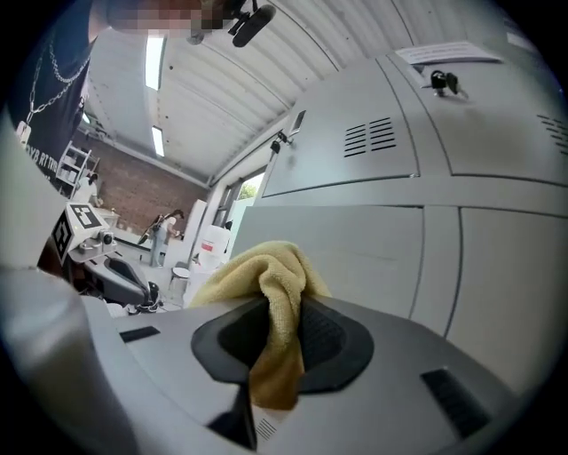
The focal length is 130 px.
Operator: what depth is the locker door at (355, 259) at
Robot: 4 inches
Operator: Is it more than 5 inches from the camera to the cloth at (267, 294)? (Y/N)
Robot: N
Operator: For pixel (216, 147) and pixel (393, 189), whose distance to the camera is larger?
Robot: pixel (216, 147)
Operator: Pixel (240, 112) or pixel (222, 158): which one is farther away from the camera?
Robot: pixel (222, 158)
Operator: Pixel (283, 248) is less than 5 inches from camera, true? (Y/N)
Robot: Y
